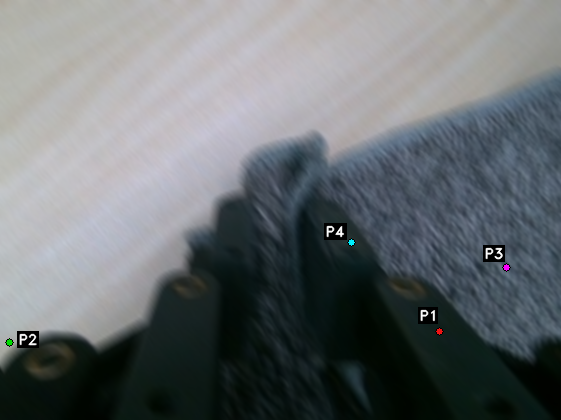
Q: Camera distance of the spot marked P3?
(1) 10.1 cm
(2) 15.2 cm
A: 1
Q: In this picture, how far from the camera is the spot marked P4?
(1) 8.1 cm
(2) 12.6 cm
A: 1
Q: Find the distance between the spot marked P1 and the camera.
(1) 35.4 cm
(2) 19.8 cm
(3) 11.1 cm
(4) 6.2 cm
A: 4
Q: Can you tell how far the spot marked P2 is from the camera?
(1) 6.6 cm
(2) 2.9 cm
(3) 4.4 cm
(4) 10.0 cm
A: 4
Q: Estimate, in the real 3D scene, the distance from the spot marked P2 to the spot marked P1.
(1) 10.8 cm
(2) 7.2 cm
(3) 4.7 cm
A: 1
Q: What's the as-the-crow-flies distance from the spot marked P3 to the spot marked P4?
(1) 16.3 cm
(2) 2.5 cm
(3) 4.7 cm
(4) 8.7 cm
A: 3
